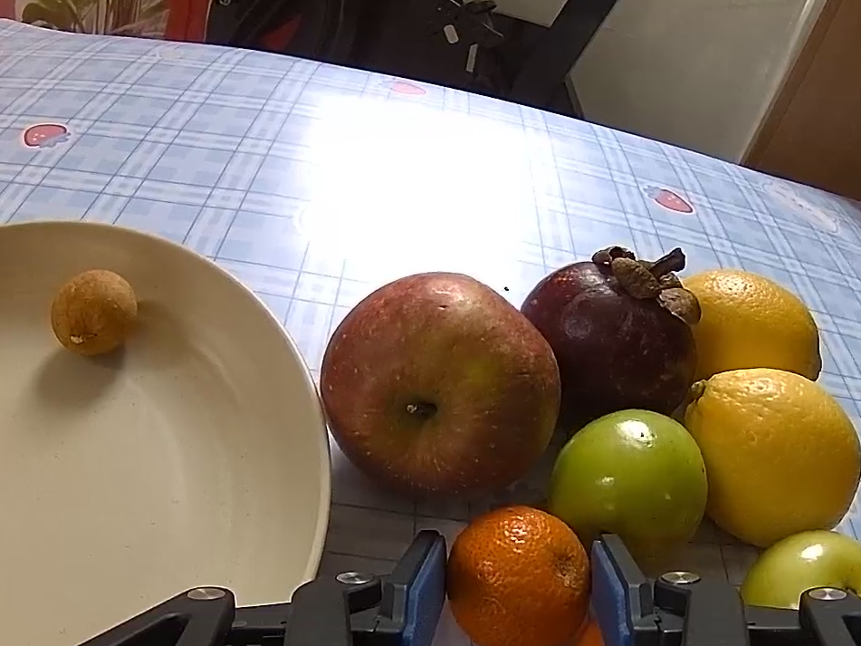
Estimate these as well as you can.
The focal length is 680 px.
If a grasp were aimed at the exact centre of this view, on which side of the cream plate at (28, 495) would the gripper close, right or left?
right

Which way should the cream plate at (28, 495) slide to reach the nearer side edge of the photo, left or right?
left

